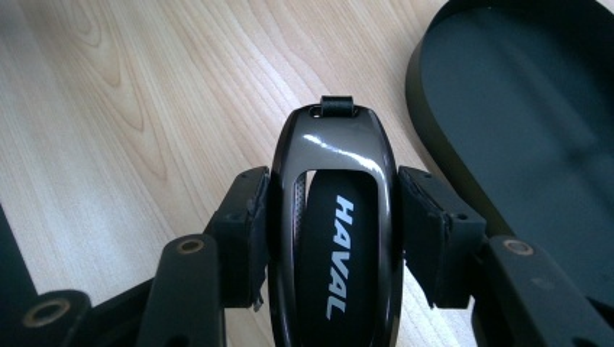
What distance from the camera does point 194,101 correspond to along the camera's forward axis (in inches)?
8.79

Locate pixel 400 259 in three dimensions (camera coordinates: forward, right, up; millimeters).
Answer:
(88, 26, -24)

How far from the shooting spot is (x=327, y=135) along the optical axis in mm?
94

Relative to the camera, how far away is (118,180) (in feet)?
0.69

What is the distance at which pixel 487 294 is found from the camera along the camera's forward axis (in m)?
0.06

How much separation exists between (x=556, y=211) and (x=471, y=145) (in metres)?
0.07

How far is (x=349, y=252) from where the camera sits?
8.4 cm

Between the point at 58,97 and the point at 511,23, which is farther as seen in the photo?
the point at 511,23

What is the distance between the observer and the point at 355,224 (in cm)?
8.6

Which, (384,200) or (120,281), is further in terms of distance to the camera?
(120,281)

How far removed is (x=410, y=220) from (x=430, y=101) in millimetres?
171

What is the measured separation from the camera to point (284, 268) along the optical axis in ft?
0.28

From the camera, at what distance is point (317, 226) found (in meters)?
0.09

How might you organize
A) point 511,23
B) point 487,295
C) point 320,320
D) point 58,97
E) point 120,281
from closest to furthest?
1. point 487,295
2. point 320,320
3. point 120,281
4. point 58,97
5. point 511,23

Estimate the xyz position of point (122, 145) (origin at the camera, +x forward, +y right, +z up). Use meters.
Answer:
(0.215, -0.126, 0.019)

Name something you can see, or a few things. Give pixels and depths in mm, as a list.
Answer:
- glossy black car key fob [336,217]: 86 mm

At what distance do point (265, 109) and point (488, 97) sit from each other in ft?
0.54

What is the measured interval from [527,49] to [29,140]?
0.37m
